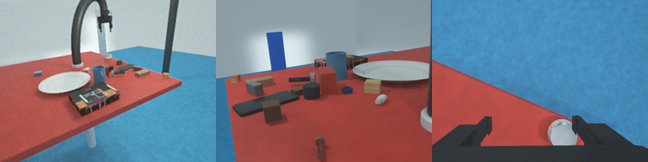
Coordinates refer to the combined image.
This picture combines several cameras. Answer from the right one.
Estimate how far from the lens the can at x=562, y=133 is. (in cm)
35.2
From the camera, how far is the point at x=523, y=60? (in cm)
124.6
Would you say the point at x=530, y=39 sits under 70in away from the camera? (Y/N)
Y
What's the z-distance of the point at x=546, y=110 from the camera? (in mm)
383
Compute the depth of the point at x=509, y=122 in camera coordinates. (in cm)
37.5
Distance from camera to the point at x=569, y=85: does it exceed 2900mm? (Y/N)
N
